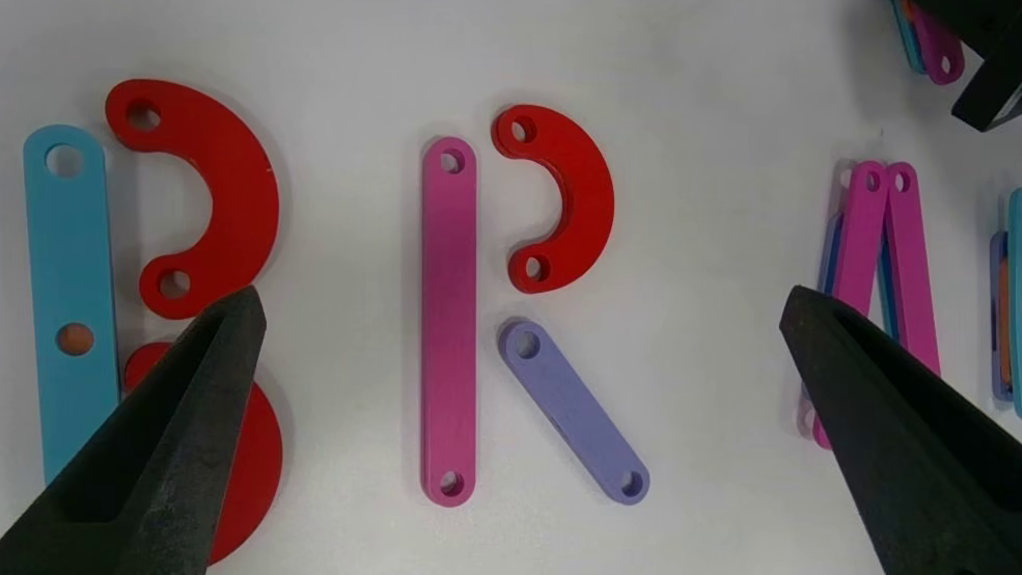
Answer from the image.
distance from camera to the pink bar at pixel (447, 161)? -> 24.0 cm
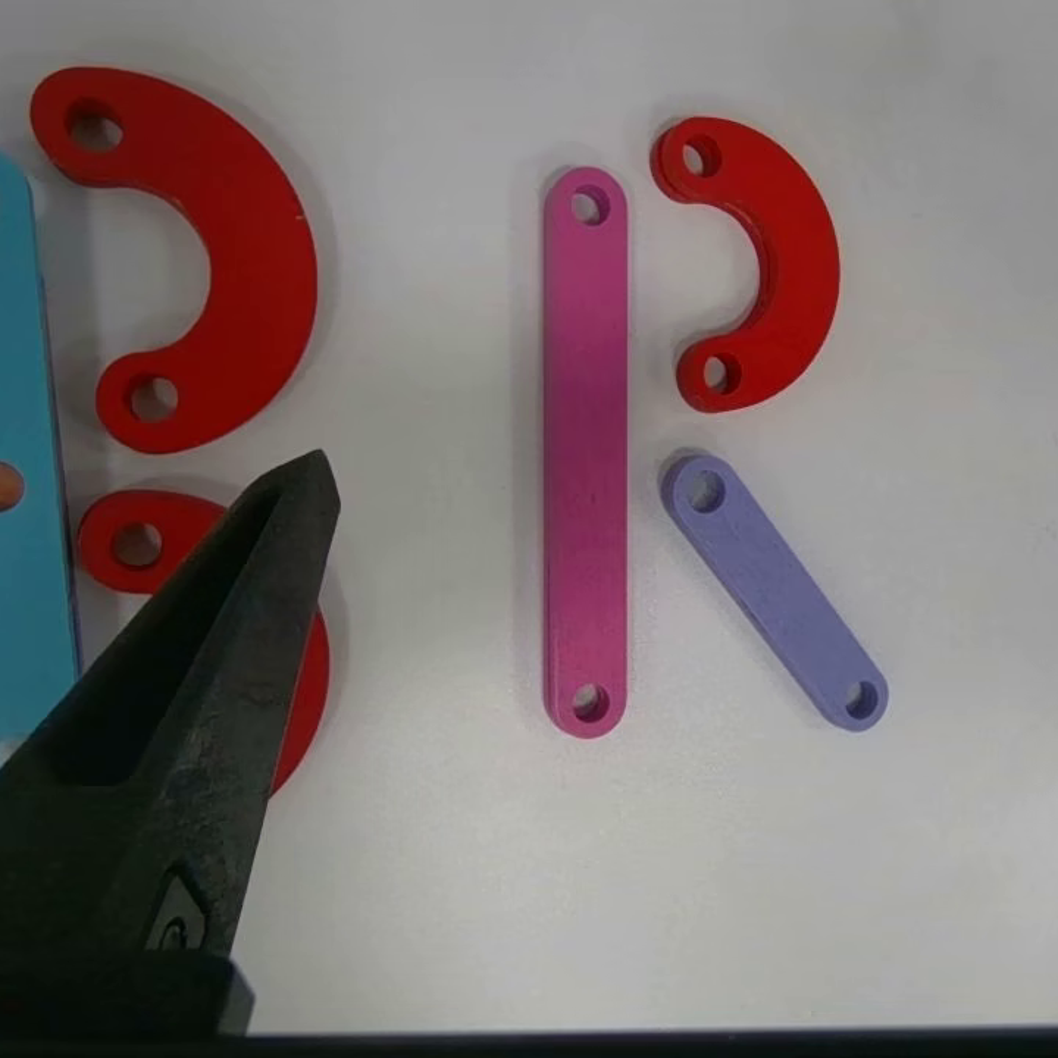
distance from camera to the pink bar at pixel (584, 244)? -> 21.3 cm
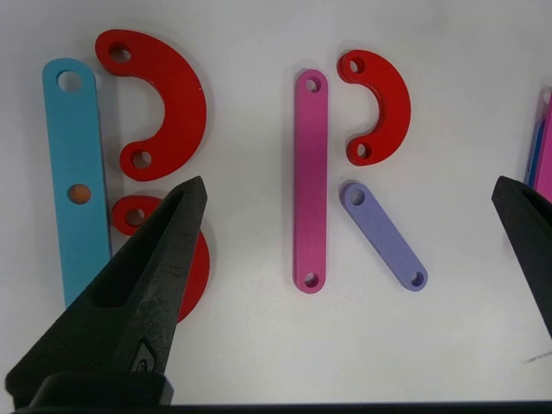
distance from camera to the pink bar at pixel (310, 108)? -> 21.2 cm
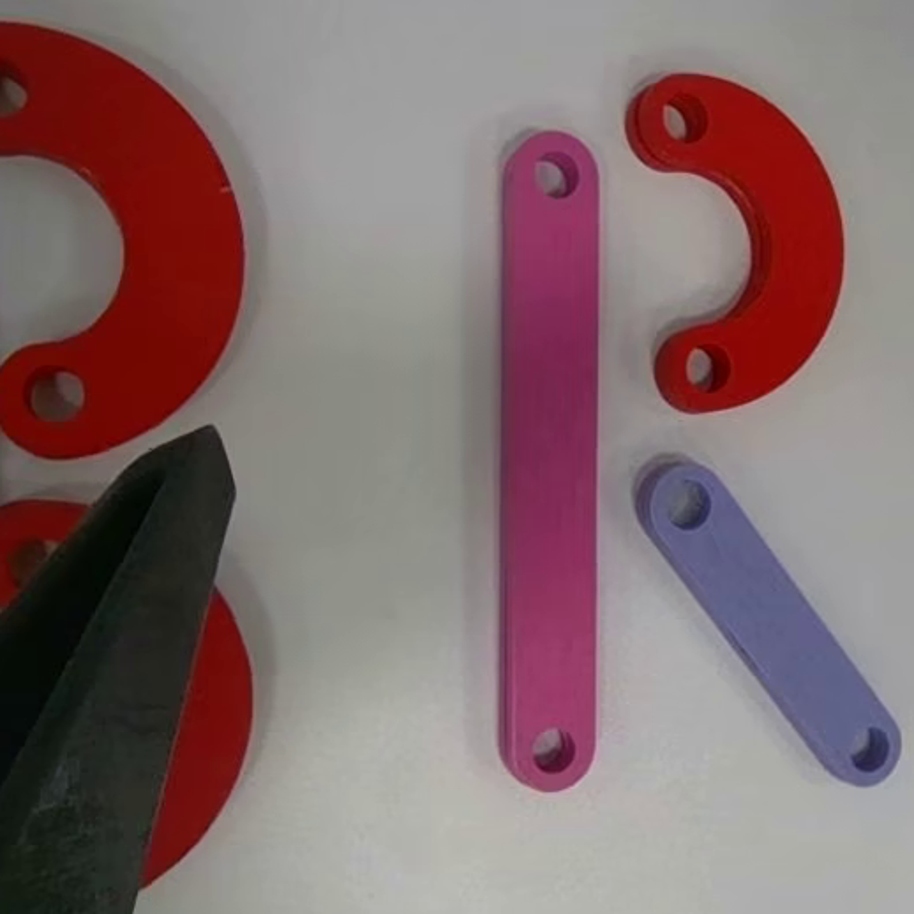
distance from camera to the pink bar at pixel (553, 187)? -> 22.8 cm
